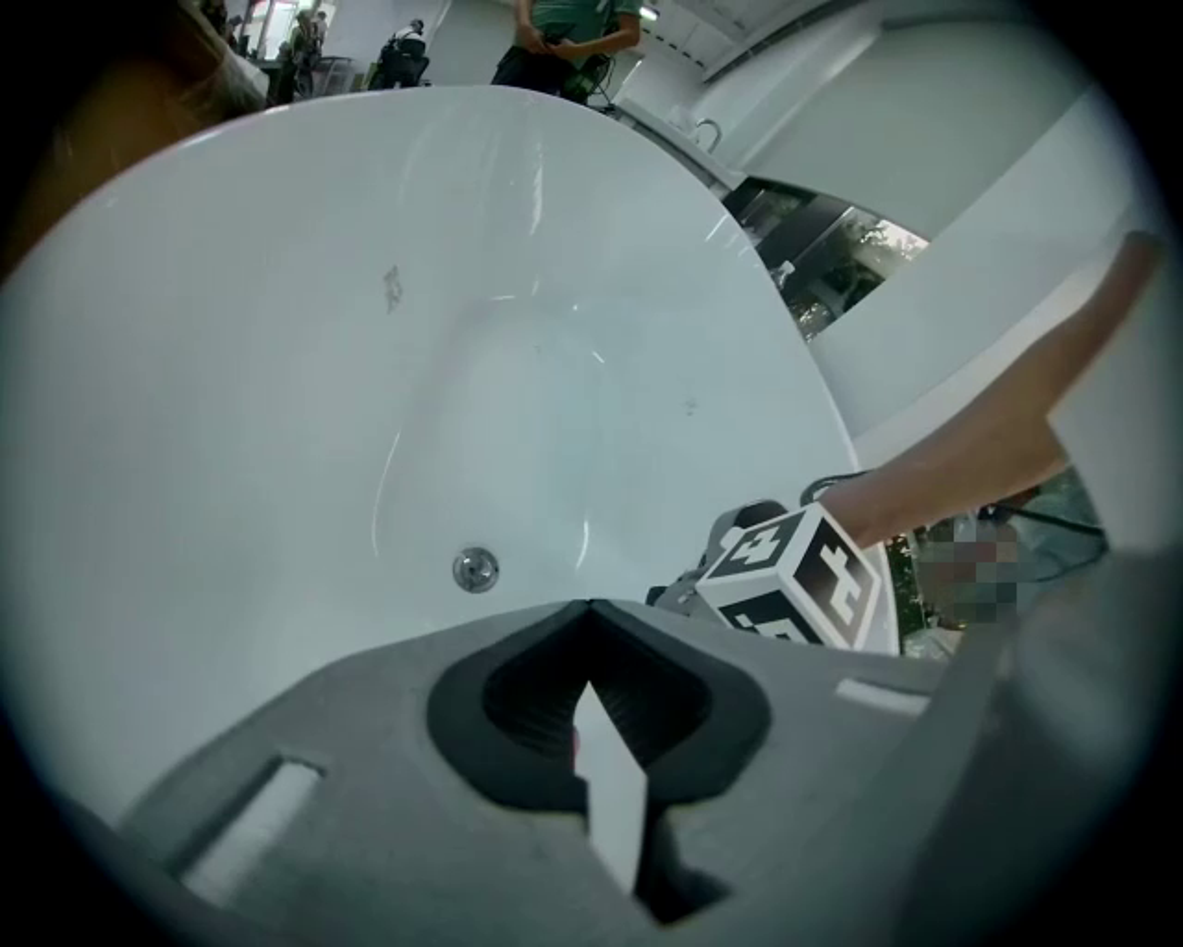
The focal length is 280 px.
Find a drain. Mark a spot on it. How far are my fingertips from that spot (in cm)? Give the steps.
Where the fingertips would meet: pixel (612, 597), depth ≈ 11.0 cm
Drain: pixel (477, 570), depth ≈ 39.3 cm
Forward = object depth - fingertip depth = 39.3 - 11.0 = 28.3 cm
Right of the fingertips ≈ -18.3 cm
Down from the fingertips ≈ 10.1 cm
Total distance = sqrt(forward^2 + right^2 + down^2) = sqrt(28.3^2 + (-18.3)^2 + 10.1^2) = 35.2 cm
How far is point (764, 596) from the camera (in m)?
0.117
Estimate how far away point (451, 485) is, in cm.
41.6
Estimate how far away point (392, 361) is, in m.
0.349
